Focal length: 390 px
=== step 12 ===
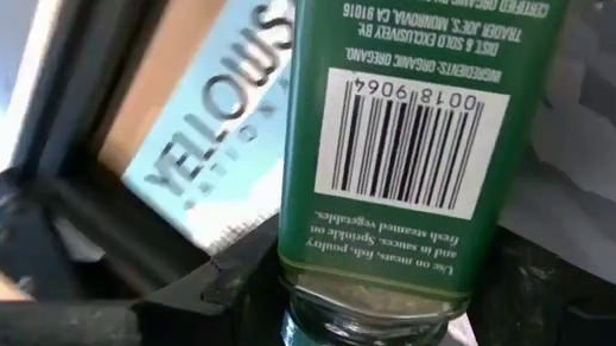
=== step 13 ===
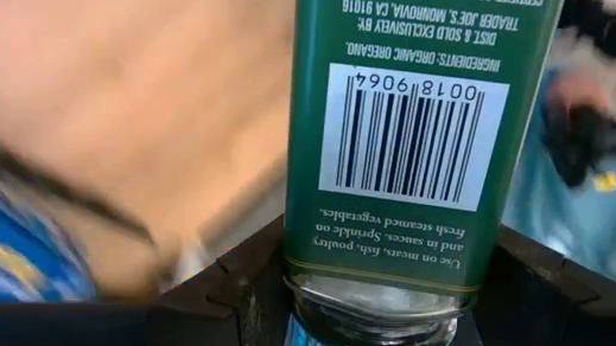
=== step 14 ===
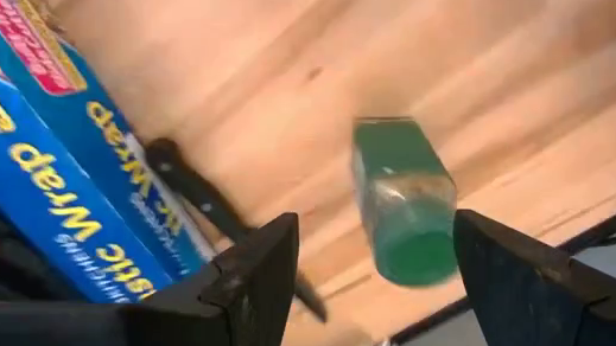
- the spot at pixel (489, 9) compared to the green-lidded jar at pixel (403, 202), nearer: green-lidded jar at pixel (403, 202)
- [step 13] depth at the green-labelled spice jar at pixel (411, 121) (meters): 0.066
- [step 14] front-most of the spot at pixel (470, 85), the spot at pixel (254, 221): spot at pixel (470, 85)
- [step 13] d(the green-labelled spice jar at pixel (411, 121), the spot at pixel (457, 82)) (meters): 0.010
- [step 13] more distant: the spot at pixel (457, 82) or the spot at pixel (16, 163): spot at pixel (16, 163)
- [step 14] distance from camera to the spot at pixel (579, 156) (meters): 0.263
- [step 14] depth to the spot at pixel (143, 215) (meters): 0.236
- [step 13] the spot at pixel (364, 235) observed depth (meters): 0.075
